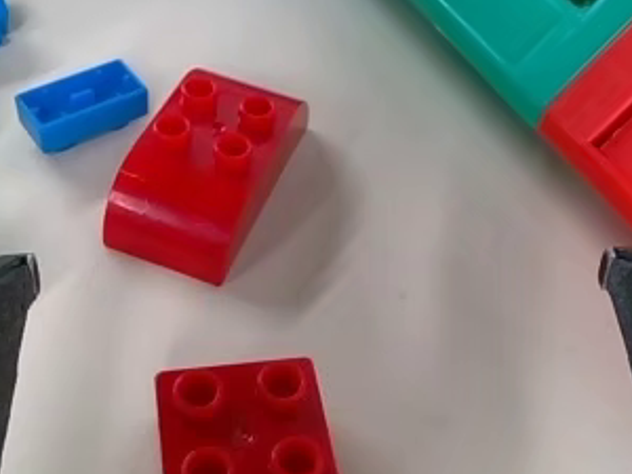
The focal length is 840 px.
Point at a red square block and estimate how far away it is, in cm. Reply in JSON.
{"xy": [249, 456], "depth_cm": 14.7}
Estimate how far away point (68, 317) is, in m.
0.191
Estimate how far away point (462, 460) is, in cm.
17.3
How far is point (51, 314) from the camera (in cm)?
19.1
